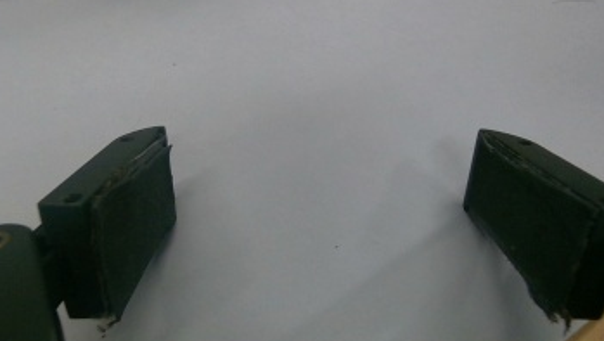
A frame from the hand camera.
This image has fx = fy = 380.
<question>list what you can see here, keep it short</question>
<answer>two dark gripper fingers, a pale plain surface, a bit of something tan at the bottom right corner</answer>
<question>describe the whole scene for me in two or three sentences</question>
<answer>a pair of dark, worn gripper fingers reaches in from the left and right over a plain, pale grey-white surface. the space between them is empty apart from faint shadows and a tiny dark speck or two. a bit of something tan pokes in at the bottom right corner.</answer>
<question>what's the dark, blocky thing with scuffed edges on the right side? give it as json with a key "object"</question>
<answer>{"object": "gripper finger"}</answer>
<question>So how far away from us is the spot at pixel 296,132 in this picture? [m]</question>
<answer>0.118</answer>
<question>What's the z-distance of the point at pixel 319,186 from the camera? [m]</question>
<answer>0.108</answer>
